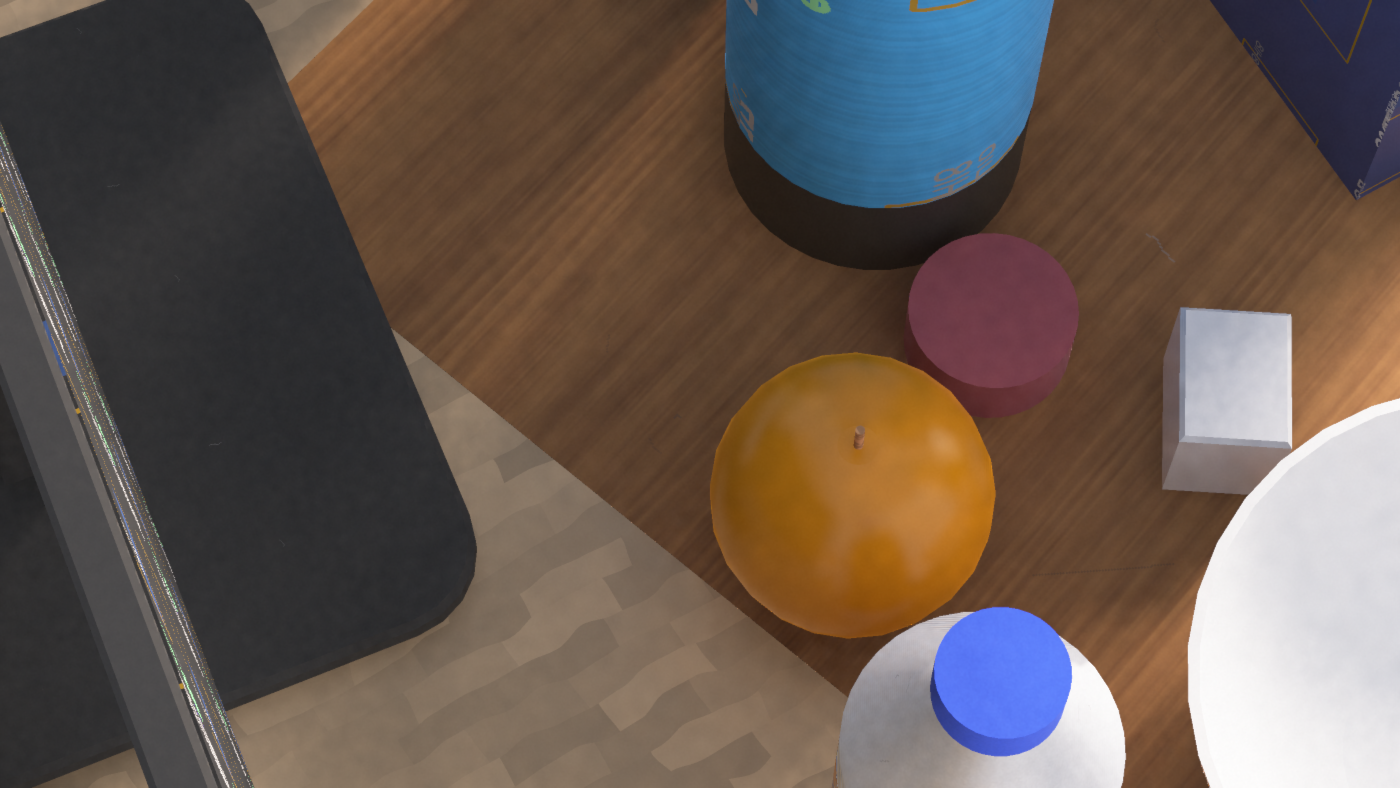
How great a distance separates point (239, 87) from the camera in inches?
37.65

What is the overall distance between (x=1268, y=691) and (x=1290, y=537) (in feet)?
0.14

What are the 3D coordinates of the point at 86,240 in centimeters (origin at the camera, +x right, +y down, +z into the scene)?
(-17.6, -4.4, 93.7)

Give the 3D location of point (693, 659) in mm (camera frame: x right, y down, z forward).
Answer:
(-2, 73, 898)

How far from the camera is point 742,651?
89.9 cm

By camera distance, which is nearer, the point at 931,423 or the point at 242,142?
the point at 931,423

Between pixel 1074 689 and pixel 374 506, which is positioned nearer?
pixel 1074 689

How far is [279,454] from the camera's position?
0.91m

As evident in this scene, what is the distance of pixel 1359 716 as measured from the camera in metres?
0.89

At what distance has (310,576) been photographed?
0.90 m

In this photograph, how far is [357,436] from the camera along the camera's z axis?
913mm

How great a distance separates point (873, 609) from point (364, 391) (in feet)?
0.54

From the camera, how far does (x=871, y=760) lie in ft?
2.45

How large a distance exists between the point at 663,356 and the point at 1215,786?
0.693 ft

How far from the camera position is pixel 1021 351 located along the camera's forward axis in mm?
911

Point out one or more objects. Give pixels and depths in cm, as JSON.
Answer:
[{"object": "bottle", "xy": [980, 710], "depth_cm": 70.5}]

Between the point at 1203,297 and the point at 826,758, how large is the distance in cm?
17.7

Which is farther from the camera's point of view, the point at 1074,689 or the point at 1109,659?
the point at 1109,659
